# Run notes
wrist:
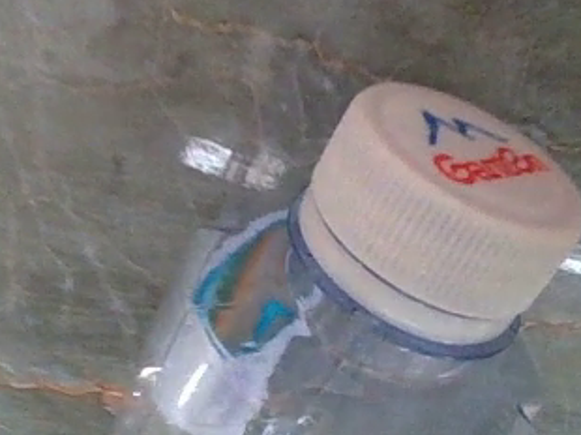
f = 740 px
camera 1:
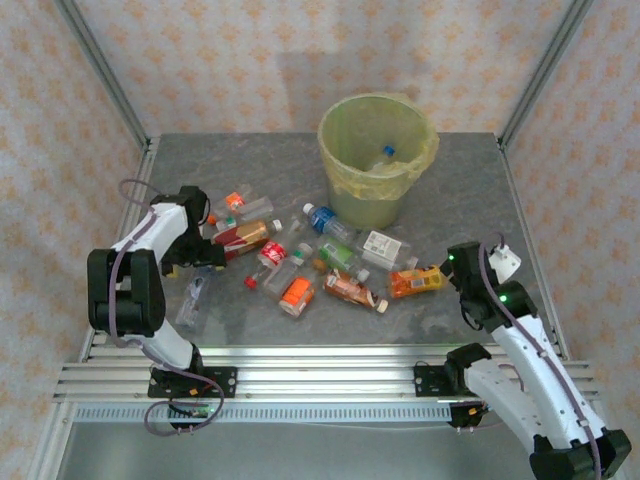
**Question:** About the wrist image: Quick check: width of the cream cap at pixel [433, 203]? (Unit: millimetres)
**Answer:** approx. 30 mm

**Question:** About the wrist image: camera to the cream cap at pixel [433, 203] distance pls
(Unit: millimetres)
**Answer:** approx. 78 mm

